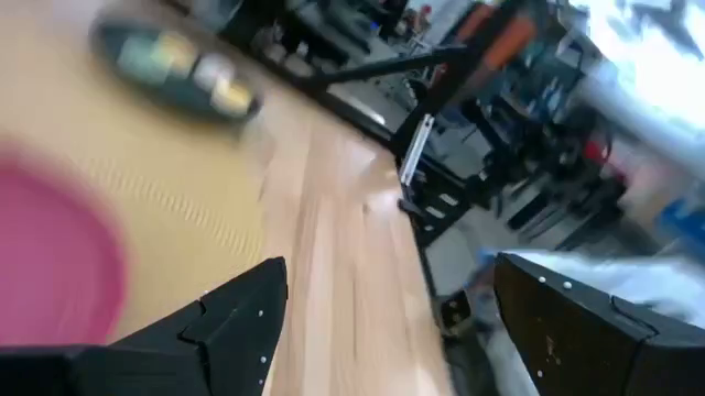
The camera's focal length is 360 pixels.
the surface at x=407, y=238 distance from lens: 53.1 cm
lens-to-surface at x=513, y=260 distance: 9.6 cm
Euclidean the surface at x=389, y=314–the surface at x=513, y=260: 30.2 cm
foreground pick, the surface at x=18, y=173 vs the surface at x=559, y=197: the surface at x=18, y=173
